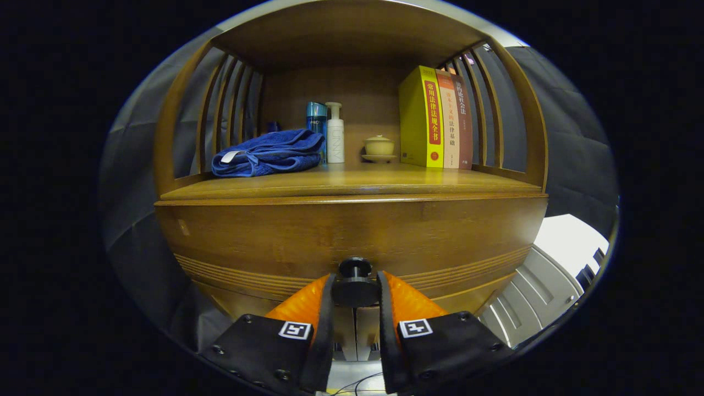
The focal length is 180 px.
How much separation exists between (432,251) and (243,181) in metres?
0.239

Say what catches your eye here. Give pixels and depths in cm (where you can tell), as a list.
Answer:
- drawer knob (355, 280): 11.9 cm
- countertop (352, 184)

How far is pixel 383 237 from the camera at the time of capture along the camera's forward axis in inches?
5.99

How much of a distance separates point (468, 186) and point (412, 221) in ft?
0.239

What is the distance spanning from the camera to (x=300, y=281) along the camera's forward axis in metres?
0.158

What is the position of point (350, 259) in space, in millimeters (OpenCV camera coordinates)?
(-6, 54, 151)

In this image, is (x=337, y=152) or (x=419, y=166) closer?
(x=419, y=166)

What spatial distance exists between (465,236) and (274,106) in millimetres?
630

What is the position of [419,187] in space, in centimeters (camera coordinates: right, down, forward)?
(5.5, -1.8, 15.1)

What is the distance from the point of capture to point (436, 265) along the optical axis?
0.164 m

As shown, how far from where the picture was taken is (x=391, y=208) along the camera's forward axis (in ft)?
0.476

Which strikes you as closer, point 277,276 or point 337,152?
point 277,276

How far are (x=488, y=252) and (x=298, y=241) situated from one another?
0.211m

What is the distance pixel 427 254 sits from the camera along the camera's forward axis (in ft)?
0.524

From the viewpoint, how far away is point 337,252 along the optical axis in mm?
153

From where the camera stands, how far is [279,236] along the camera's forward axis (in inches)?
5.82

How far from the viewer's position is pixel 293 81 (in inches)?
16.93
